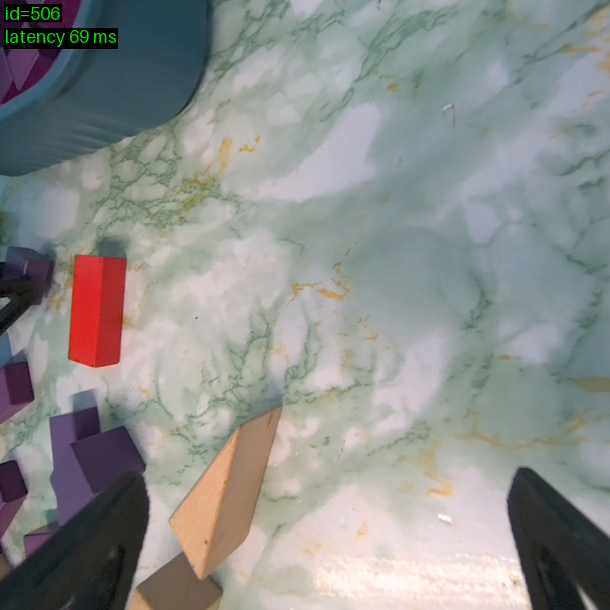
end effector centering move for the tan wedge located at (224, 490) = left: 4 centimeters / down: 5 centimeters
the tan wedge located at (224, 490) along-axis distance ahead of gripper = 3 centimeters
